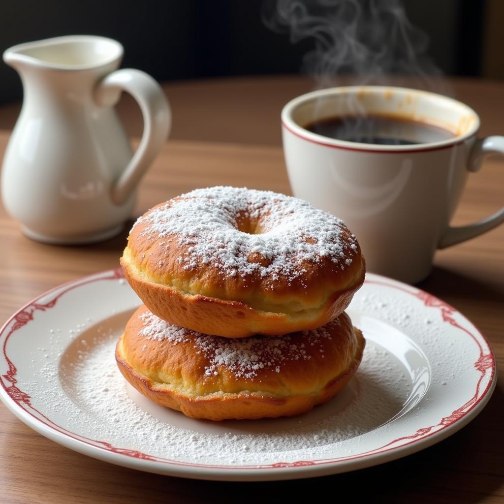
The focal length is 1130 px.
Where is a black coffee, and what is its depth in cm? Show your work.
Location: (379, 129)
Endpoints: (304, 126), (455, 135)
Span in pixels = √((455 − 304)² + (135 − 126)²) = 151 px
Physical span ≈ 7.4 cm
Depth = focal length × physical span / span in pixels = 1130 × 7.4 / 151 = 55.4 cm
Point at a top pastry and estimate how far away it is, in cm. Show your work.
Location: (242, 264)
Endpoints: (123, 255), (362, 269)
Span in pixels = √((362 − 123)² + (269 − 255)²) = 239 px
Physical span ≈ 8.3 cm
Depth = focal length × physical span / span in pixels = 1130 × 8.3 / 239 = 39.2 cm
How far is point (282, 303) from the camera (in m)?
0.379
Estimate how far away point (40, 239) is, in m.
0.558
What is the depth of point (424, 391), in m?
0.412
